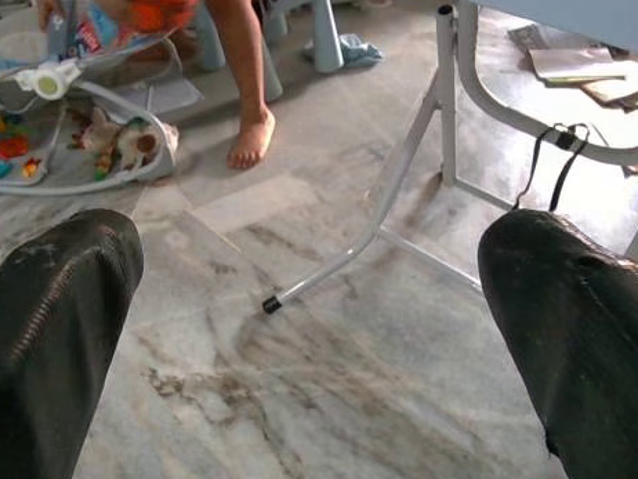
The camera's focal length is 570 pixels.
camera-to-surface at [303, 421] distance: 91.8 cm.
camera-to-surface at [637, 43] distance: 36.6 cm.
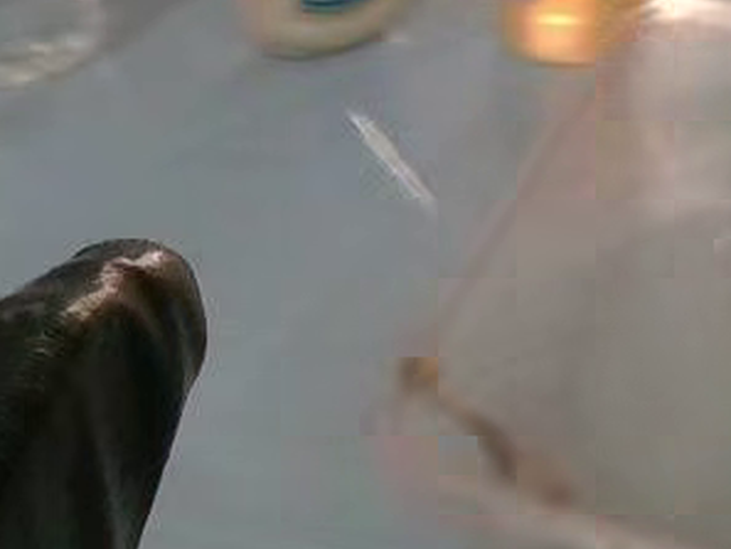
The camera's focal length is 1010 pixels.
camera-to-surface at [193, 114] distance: 34.2 cm.
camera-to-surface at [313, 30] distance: 35.2 cm.
